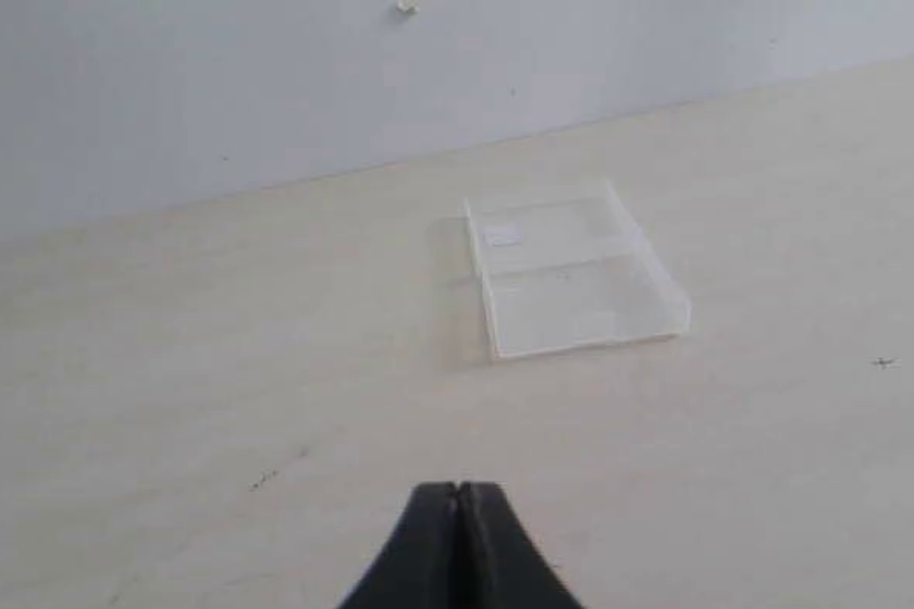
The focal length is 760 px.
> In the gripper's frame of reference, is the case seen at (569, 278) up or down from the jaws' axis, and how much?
Down: 65 mm.
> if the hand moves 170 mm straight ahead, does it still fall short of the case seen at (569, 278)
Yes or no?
Yes.
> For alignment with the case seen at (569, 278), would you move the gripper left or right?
Right.
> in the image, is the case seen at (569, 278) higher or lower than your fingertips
Higher.
